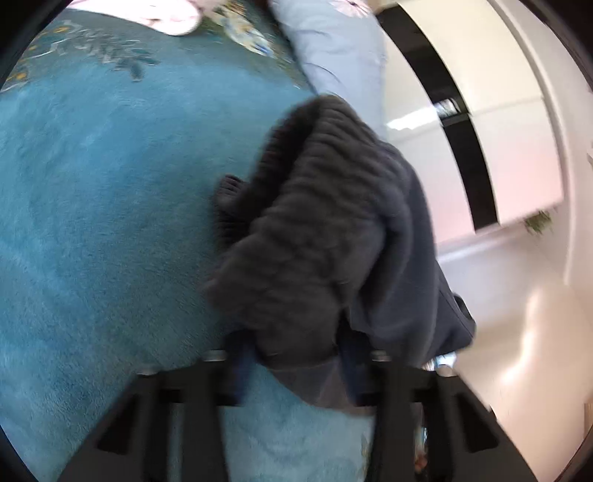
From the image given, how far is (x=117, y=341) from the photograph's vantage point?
0.255 feet

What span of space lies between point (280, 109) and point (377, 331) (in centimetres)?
36.1

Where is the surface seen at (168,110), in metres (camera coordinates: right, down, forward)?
(-0.102, -0.116, 0.136)

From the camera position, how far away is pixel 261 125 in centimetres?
25.3

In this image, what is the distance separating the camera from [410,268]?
98 mm

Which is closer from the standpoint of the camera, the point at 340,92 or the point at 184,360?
the point at 184,360

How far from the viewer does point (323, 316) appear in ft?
0.294

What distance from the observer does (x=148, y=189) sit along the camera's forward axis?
0.114m

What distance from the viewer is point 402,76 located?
3.470ft

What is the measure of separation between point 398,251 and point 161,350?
123 mm

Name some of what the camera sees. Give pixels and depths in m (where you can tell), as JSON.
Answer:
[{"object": "teal floral bedspread", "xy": [111, 184], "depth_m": 0.092}, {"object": "pink-white cloth", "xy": [167, 15]}, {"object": "dark grey sweater", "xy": [325, 222], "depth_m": 0.077}]

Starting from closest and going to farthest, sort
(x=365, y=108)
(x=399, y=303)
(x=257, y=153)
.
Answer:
1. (x=399, y=303)
2. (x=257, y=153)
3. (x=365, y=108)

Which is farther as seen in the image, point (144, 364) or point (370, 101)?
point (370, 101)

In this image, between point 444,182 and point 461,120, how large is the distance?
51.4cm

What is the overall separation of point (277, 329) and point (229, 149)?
17.0cm

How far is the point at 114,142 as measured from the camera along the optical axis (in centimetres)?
9.5

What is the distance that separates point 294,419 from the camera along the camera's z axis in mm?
150

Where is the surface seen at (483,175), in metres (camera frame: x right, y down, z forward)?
(1.451, -0.609, 1.235)
